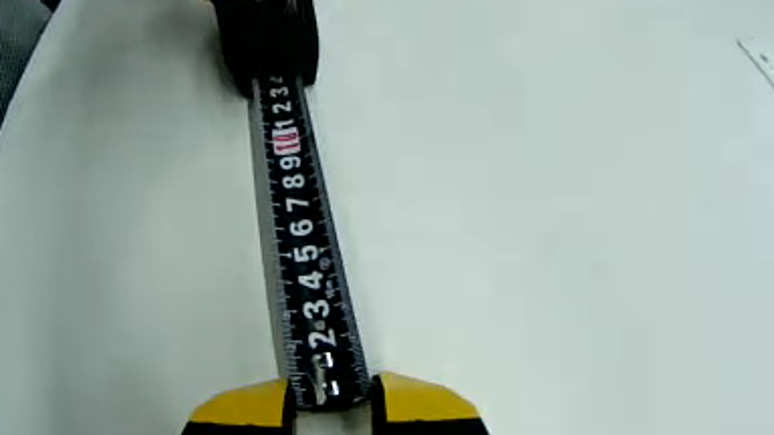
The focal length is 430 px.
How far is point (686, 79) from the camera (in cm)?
20.8
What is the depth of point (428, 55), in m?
0.22
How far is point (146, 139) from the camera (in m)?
0.19
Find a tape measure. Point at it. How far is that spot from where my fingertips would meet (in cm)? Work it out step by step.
Where the fingertips would meet: pixel (351, 373), depth ≈ 12.5 cm
Tape measure: pixel (327, 375), depth ≈ 11.3 cm
Ahead = object depth − fingertip depth = 11.3 − 12.5 = -1.2 cm
Right of the fingertips ≈ -0.7 cm
Down from the fingertips ≈ -0.5 cm
Distance = √(ahead² + right² + down²) = √((-1.2)² + (-0.7)² + (-0.5)²) = 1.5 cm
